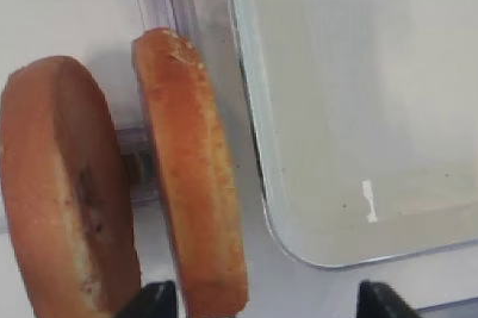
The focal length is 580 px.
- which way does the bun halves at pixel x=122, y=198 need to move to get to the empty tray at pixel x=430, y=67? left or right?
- Right.
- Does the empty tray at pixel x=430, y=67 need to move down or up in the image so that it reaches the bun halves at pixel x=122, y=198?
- Down.
